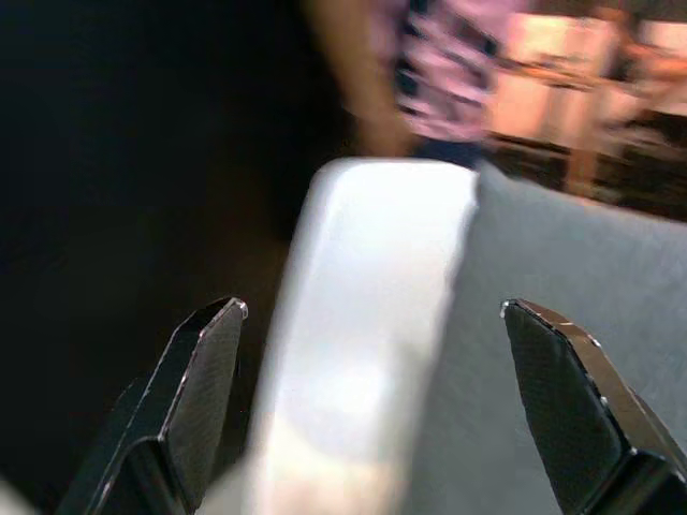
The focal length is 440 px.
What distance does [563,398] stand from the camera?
0.082m

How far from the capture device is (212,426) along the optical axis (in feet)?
0.280

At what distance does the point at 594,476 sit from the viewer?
73 millimetres

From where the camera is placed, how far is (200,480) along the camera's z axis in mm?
79

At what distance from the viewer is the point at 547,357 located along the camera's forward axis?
0.295 feet

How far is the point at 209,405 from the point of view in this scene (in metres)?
0.085

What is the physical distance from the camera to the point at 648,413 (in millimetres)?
71

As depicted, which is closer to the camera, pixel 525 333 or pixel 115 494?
pixel 115 494

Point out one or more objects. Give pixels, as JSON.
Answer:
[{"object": "pillow", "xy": [360, 311]}]

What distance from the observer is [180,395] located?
7.3 centimetres

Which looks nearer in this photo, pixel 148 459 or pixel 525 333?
pixel 148 459

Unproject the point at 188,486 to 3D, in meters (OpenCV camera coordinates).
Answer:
(-0.026, 0.039, 0.074)

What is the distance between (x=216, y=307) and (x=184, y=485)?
0.039 metres

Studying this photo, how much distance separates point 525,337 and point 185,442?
7.5cm

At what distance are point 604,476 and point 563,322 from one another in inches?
1.21

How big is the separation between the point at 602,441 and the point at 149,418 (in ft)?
0.237

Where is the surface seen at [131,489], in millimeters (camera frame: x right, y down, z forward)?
(-31, 34, 64)
